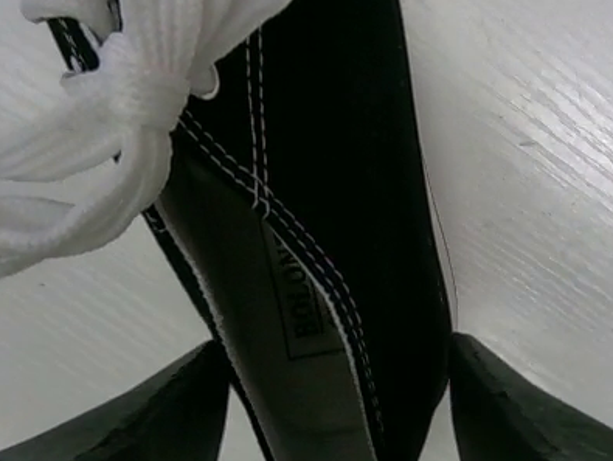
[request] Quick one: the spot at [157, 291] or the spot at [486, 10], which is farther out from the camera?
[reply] The spot at [157, 291].
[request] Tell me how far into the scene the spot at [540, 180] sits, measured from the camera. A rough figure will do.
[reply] 17 centimetres.
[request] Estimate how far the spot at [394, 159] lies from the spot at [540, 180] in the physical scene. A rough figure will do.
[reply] 4 centimetres.
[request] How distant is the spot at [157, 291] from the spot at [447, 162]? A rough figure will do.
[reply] 9 centimetres.
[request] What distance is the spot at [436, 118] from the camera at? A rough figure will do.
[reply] 17 centimetres.
